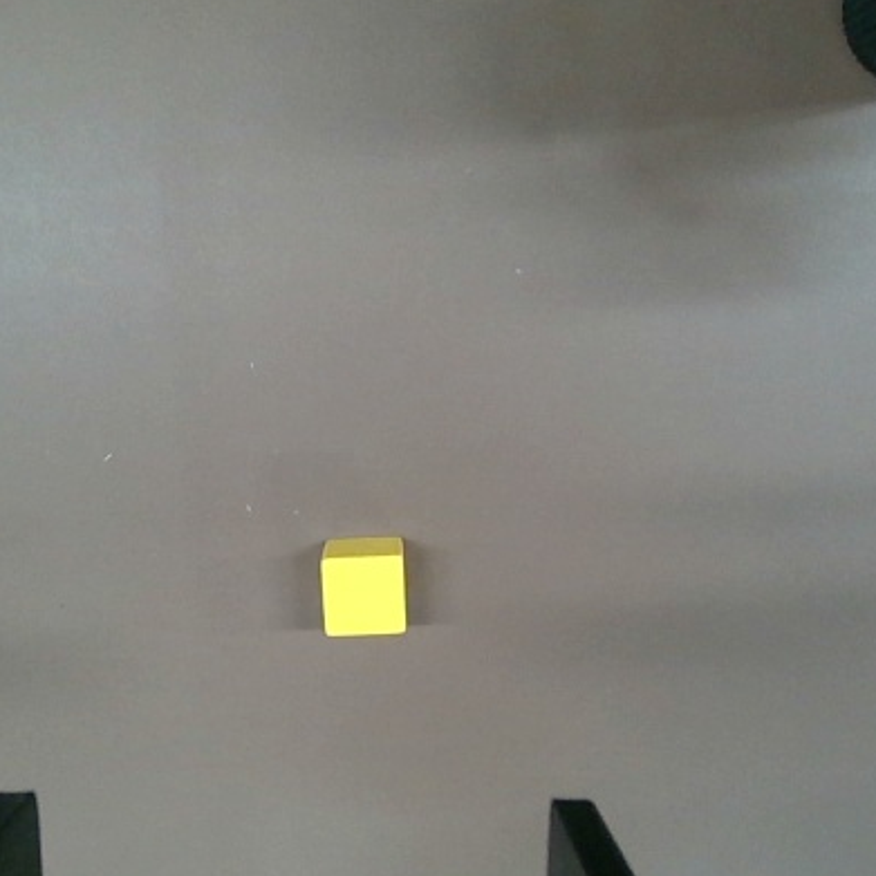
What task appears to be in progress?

Possibly picking up a block

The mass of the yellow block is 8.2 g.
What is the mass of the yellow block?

The mass of the yellow block is 8.2 g.

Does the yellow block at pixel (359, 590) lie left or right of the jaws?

Right.

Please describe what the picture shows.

The picture shows a yellow block resting on a plain greyish-brown surface, with the dark tips of a gripper at the bottom edge and part of a black object in the upper right corner.

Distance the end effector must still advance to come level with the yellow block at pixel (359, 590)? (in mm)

About 355 mm.

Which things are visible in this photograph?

A yellow block, a plain greyish-brown surface, two dark gripper fingers and part of a black object in a corner are visible.

